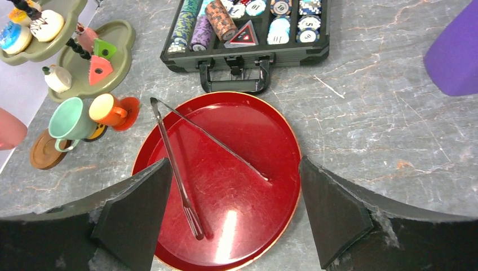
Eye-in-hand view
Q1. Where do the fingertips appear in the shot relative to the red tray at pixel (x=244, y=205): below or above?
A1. above

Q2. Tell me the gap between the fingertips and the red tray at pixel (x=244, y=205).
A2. 9.7 inches

